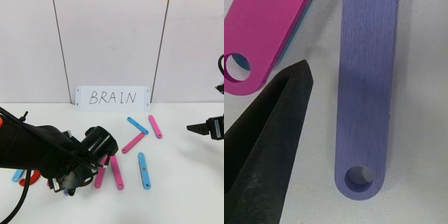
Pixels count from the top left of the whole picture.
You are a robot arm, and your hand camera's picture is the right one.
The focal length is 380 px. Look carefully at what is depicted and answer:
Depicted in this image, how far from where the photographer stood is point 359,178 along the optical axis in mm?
146

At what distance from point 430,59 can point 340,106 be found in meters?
0.036

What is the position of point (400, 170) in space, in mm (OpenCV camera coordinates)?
(24, 22, 144)

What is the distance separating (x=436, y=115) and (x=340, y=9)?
0.167ft

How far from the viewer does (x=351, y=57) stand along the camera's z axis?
0.131 m

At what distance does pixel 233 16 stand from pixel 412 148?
7.5 cm

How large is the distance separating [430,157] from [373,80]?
3.7 cm

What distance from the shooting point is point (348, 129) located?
0.450 feet

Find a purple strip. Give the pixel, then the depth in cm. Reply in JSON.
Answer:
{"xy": [368, 73], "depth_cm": 13.1}

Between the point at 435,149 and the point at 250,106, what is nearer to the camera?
the point at 250,106

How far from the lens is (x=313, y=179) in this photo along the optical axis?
0.495 feet

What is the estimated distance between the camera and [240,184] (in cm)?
8.2

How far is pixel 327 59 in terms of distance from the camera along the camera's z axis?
0.139 m

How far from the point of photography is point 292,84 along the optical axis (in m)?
0.111

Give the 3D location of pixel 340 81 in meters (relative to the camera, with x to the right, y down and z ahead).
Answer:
(0.002, -0.011, 0.134)

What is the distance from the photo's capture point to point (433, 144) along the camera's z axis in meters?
0.139

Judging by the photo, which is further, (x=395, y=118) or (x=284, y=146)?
(x=395, y=118)
